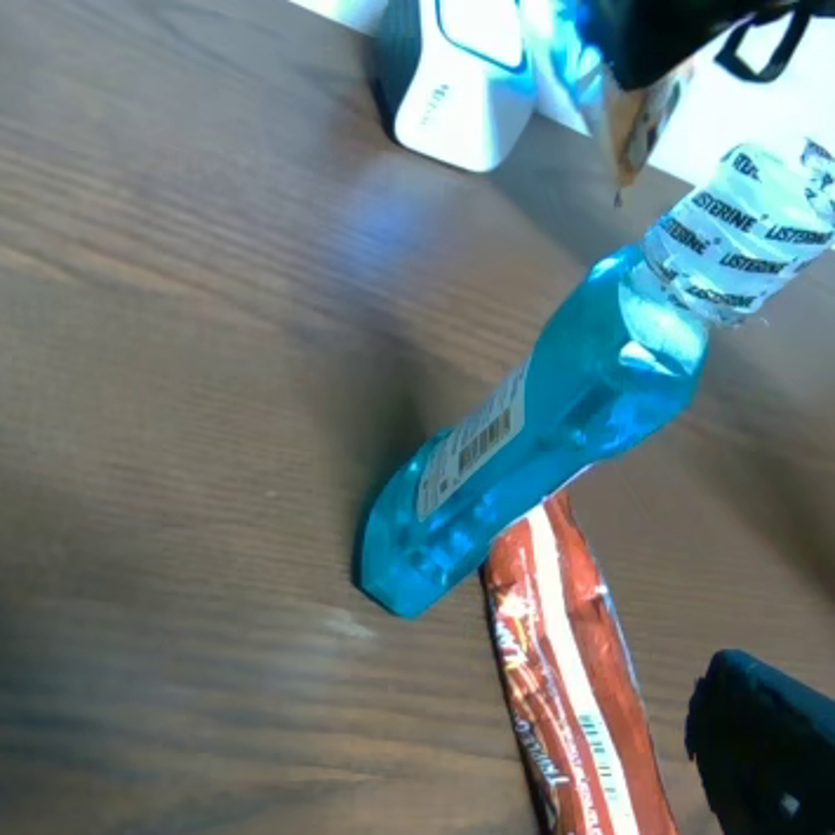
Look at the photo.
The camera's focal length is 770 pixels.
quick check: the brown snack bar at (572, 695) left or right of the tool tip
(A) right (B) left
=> (A) right
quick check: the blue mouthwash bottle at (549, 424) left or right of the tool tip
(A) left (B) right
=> (B) right
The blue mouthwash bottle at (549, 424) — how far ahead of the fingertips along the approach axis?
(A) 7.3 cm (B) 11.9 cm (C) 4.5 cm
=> (B) 11.9 cm
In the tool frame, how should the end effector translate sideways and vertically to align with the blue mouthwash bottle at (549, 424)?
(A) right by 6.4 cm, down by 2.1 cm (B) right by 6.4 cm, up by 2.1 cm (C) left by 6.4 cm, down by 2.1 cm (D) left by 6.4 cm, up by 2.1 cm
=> (A) right by 6.4 cm, down by 2.1 cm
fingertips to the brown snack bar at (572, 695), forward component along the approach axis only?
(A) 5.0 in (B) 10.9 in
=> (A) 5.0 in
